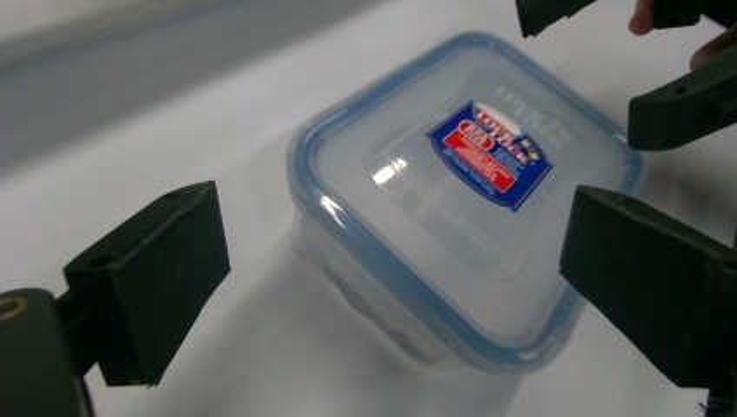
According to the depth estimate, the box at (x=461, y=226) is 104 millimeters from the camera.
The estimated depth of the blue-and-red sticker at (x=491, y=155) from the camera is 120 millimeters.
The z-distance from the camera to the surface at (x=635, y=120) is 120 millimeters.
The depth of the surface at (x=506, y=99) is 138 millimeters.
